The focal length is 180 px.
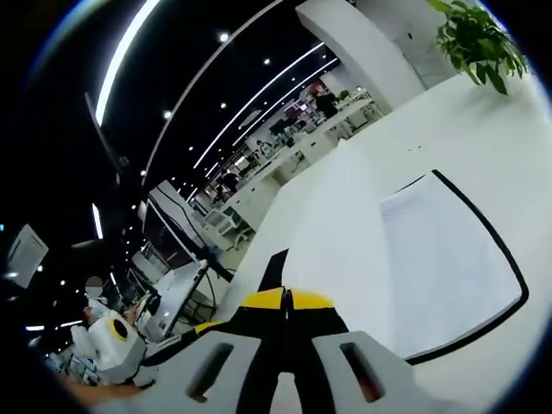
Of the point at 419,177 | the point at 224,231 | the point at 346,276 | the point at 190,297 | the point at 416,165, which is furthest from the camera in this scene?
the point at 224,231

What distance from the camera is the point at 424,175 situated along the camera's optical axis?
0.964 feet

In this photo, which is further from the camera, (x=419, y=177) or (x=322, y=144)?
(x=322, y=144)

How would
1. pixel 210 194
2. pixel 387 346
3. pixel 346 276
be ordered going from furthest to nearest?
1. pixel 210 194
2. pixel 346 276
3. pixel 387 346

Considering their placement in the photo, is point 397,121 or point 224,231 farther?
point 224,231

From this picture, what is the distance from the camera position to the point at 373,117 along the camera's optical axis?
362.5 centimetres

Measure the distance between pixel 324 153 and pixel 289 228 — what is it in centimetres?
186.9

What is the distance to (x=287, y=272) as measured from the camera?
41.1cm

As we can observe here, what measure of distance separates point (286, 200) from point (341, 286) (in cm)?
63.7

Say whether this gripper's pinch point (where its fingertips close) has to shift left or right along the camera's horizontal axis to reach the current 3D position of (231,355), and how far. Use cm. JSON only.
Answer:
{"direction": "left", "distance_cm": 2.1}

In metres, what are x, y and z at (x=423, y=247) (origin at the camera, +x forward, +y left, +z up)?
(0.192, -0.191, -0.048)

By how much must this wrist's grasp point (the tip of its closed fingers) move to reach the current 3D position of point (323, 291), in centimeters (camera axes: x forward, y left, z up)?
(15.5, -6.4, -7.3)

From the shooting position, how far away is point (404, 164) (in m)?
0.378

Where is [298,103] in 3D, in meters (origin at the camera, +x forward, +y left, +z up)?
(4.428, -0.434, 3.037)

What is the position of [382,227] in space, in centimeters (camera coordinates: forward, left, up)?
(28.4, -17.3, -2.7)

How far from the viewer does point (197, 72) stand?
6.374 feet

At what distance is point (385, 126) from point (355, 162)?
0.300 m

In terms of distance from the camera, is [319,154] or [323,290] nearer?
[323,290]

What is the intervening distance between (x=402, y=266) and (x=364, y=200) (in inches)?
9.16

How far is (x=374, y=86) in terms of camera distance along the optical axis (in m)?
1.870

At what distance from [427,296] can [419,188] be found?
21.6 centimetres

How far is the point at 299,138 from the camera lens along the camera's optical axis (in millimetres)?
3246

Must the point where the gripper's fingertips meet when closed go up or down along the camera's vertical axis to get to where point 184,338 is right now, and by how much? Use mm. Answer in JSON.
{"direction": "down", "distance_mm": 81}

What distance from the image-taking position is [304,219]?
0.576m

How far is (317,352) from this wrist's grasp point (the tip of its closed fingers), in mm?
79

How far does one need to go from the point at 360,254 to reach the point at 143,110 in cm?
347.1

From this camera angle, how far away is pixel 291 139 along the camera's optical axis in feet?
17.877
